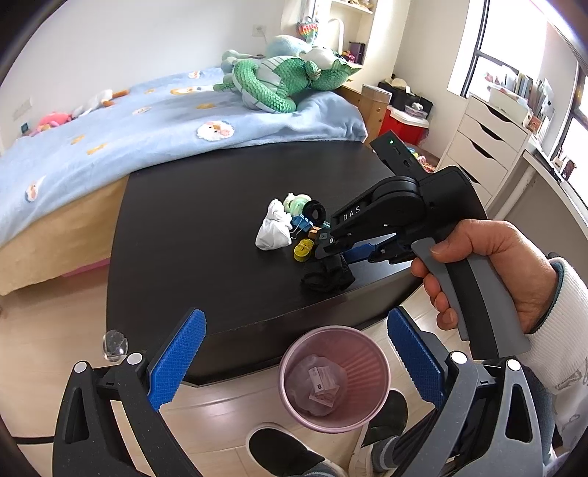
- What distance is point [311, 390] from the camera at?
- 18.7 in
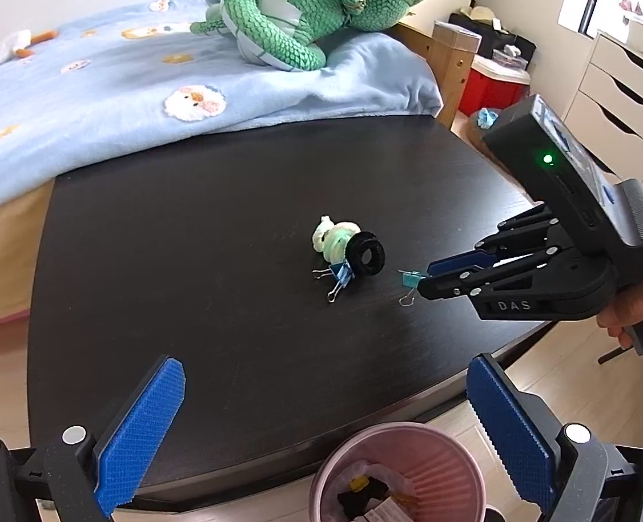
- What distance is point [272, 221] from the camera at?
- 13.2 in
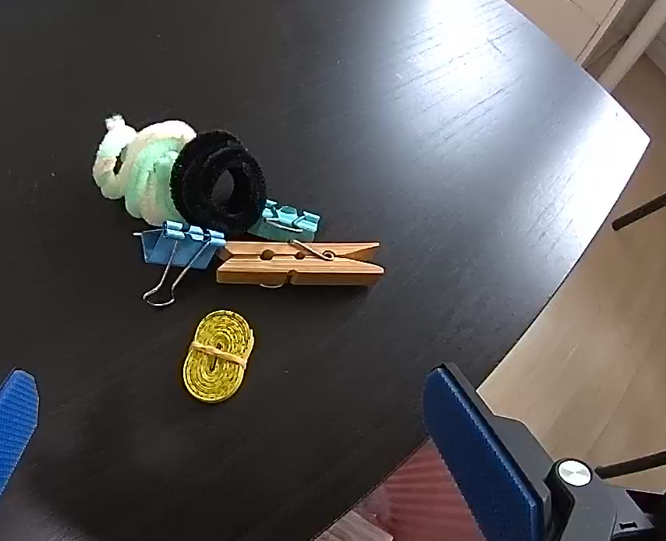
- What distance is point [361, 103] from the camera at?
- 8.9 in
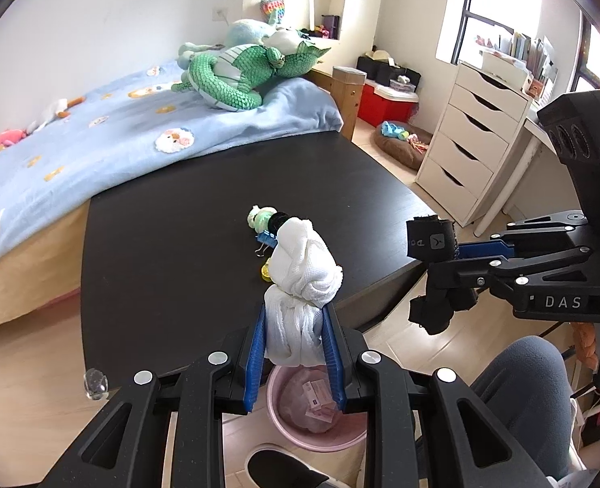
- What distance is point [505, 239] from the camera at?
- 5.2 in
